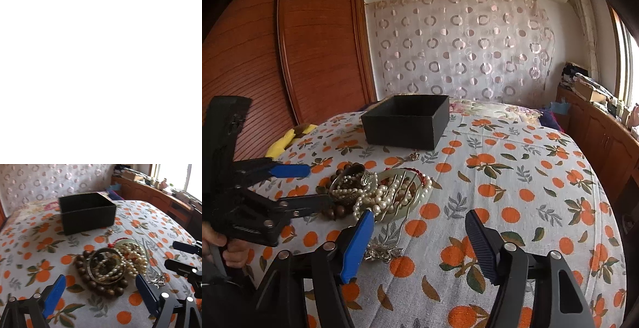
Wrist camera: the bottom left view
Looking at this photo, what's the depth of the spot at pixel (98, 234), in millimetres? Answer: 225 mm
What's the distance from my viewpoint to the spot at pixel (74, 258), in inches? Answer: 6.9 in
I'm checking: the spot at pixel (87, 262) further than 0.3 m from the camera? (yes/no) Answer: No
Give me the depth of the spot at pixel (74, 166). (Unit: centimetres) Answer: 142.5 cm
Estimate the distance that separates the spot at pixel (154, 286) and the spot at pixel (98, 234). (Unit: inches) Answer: 6.7 in
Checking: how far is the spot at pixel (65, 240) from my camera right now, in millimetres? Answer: 207 mm
